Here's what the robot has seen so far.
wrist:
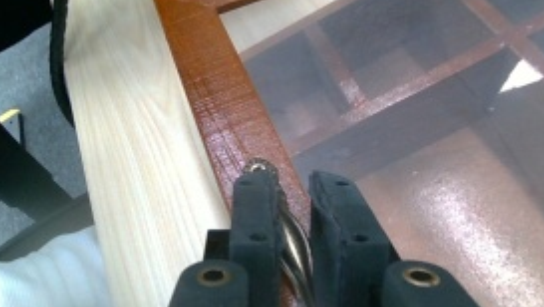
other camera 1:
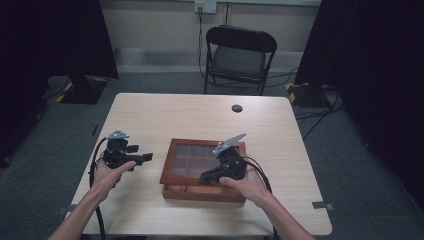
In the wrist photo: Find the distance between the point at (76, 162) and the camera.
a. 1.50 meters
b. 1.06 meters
a
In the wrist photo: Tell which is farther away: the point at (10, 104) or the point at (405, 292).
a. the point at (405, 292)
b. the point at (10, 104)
b
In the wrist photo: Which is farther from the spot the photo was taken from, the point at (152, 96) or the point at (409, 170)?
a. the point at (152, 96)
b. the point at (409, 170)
a
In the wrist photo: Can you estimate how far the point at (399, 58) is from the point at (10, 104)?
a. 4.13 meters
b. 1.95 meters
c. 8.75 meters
b
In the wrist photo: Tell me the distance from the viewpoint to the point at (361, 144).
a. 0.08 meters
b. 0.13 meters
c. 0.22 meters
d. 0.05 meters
c
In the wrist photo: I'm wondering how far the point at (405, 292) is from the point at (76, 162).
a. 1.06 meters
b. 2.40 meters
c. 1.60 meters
c
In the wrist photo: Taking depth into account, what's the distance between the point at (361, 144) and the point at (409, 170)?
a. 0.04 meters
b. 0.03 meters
b
